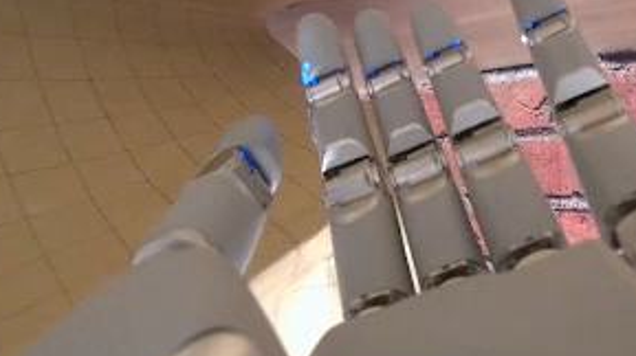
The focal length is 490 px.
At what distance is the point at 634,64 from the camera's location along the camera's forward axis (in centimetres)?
47.2

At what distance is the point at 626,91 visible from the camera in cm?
47.8

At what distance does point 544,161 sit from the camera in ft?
1.707

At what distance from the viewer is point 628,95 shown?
0.476 metres

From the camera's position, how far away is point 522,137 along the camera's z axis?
21.00 inches
